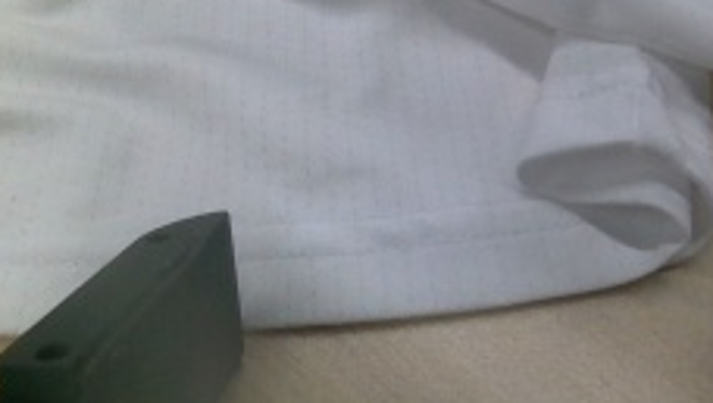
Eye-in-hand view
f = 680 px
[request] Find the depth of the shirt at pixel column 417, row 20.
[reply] Roughly 13.4 centimeters.
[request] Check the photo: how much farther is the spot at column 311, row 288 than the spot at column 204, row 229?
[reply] by 2.4 centimeters
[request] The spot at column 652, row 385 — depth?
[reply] The depth is 9.8 centimeters.
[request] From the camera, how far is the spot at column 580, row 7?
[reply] That's 11.7 centimeters.
